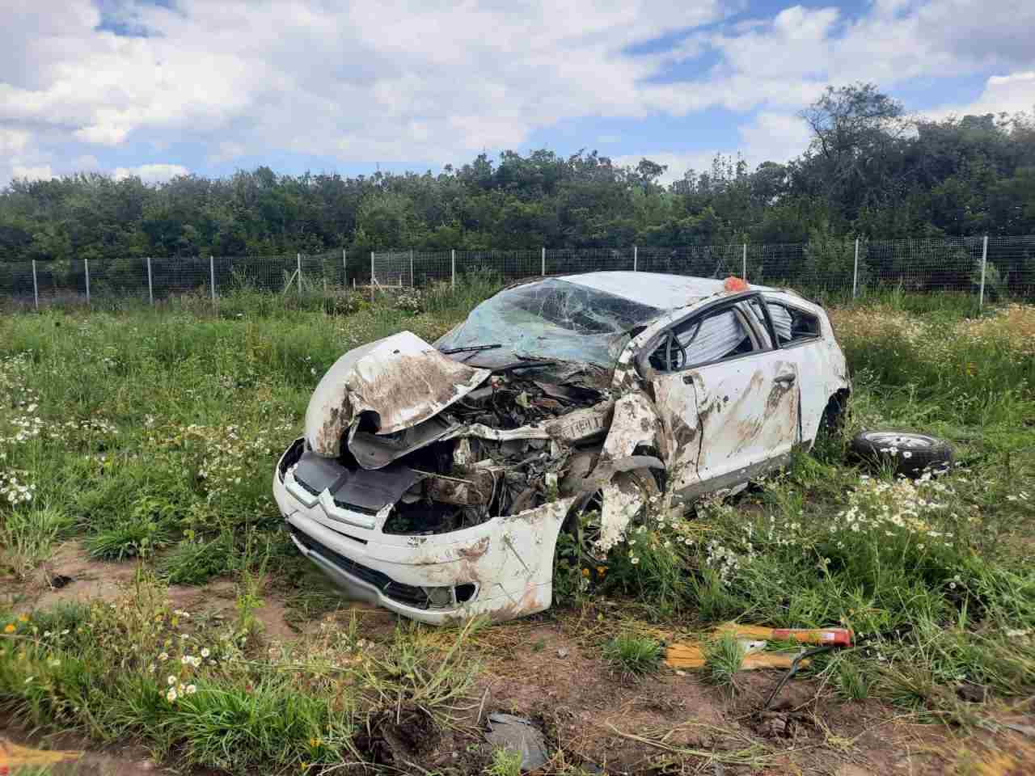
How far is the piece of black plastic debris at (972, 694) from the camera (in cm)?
299.4
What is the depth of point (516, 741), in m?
2.838
